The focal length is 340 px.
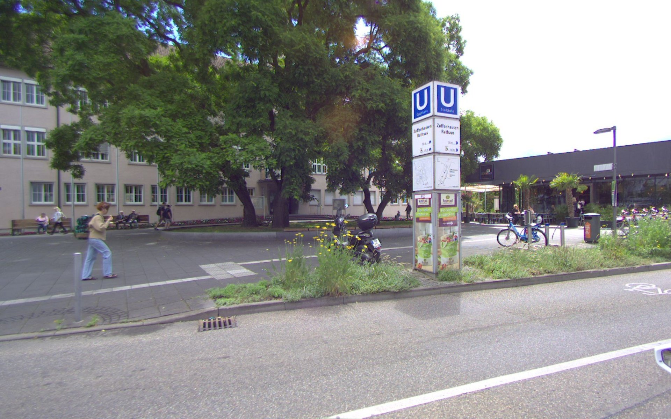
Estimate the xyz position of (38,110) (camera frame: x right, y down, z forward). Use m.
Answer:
(-21.69, -7.07, 24.94)

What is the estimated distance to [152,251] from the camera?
11199mm

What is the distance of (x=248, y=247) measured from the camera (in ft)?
39.3

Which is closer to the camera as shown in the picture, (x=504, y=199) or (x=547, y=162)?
(x=547, y=162)

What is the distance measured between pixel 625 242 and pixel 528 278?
6.69m

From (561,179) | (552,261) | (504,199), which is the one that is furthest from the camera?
(504,199)

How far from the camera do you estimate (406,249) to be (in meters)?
11.1

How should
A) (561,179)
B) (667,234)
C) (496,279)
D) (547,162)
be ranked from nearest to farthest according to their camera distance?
(496,279) < (667,234) < (561,179) < (547,162)

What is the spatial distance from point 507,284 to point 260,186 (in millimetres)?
29158

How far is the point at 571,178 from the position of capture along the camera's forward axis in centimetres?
2029

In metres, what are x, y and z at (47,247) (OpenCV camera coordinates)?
(-10.25, 1.21, 12.12)

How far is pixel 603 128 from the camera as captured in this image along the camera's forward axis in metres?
12.1

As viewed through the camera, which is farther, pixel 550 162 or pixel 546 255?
pixel 550 162

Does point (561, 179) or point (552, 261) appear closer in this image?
point (552, 261)

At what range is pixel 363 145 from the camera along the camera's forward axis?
12.6 m

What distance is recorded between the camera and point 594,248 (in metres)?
10.1

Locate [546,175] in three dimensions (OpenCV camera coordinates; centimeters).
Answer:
(1531, -257, 2529)

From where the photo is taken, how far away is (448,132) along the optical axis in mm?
7457

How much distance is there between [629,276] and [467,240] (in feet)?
18.3

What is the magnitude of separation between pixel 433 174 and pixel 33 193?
34949mm

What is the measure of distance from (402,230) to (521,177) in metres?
11.1

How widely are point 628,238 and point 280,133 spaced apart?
11.9 m

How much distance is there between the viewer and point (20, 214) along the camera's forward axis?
21421 mm
